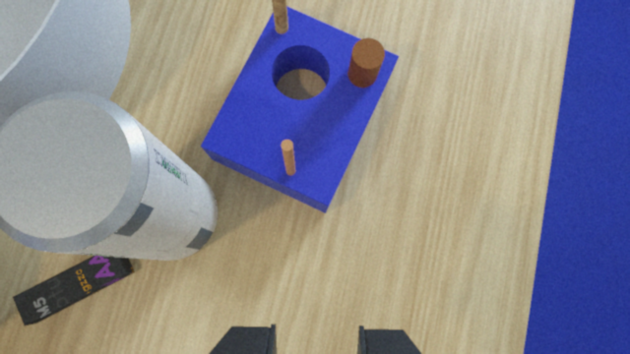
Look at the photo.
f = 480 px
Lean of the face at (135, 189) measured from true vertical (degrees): 45
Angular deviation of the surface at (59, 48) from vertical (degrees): 9
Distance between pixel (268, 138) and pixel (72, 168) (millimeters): 120
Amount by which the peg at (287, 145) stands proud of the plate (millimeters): 54
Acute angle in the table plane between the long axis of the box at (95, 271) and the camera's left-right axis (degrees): 28
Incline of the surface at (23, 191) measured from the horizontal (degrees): 0
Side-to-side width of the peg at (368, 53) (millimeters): 17
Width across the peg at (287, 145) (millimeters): 5
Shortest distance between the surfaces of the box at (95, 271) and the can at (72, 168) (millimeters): 7
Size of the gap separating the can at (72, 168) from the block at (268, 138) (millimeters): 13
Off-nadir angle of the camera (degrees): 11
